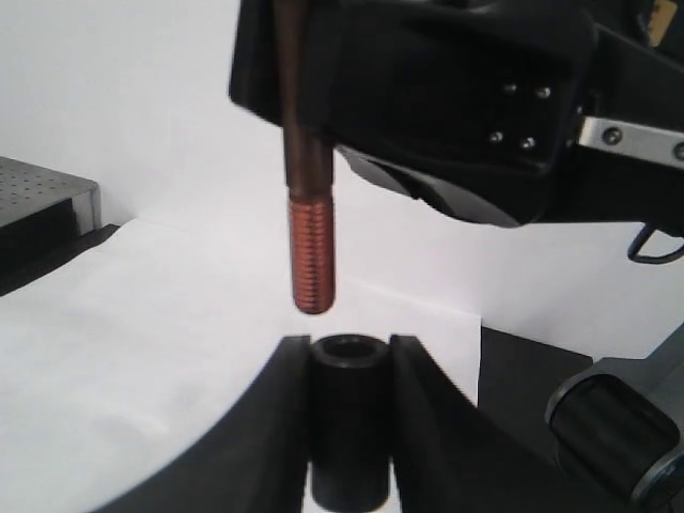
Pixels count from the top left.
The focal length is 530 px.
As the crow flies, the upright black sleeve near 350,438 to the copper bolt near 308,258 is 4.0 centimeters.
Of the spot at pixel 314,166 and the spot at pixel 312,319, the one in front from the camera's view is the spot at pixel 314,166.
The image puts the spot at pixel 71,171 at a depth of 86.3 centimeters.
